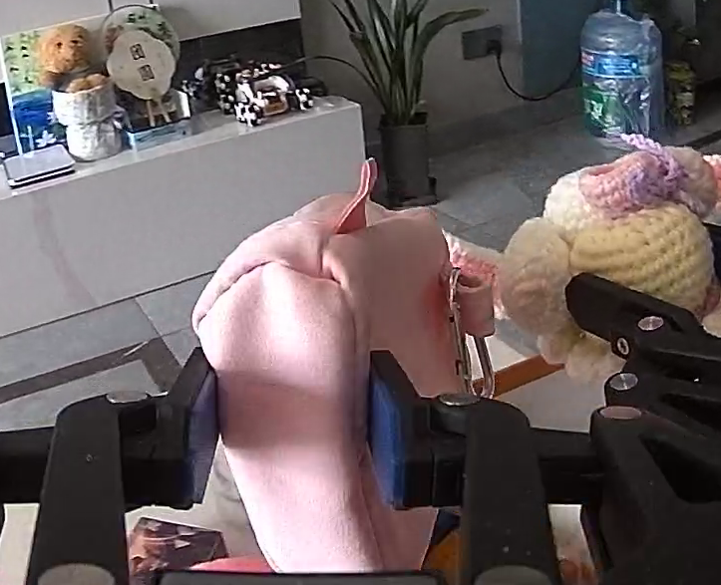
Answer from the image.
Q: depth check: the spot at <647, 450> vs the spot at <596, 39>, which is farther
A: spot at <596, 39>
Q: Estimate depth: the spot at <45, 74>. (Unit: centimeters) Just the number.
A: 145
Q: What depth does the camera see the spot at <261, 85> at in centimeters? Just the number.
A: 167
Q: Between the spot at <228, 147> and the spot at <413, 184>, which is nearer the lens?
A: spot at <228, 147>
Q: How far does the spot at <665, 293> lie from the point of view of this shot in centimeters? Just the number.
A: 20
